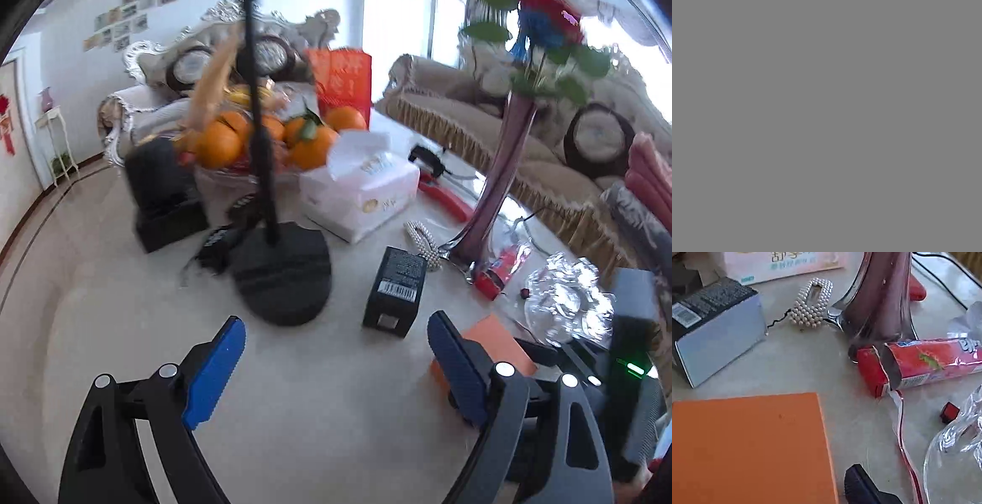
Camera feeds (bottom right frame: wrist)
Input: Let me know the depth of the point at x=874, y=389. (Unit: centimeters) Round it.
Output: about 16cm
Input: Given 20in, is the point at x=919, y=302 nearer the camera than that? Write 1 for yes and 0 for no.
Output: 1
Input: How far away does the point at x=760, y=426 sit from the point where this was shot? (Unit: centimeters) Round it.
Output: about 10cm
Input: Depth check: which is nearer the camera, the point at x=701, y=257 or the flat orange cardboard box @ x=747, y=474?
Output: the flat orange cardboard box @ x=747, y=474
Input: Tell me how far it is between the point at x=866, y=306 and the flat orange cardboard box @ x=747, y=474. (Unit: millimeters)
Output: about 135mm
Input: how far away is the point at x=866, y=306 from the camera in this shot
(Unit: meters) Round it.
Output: about 0.18m
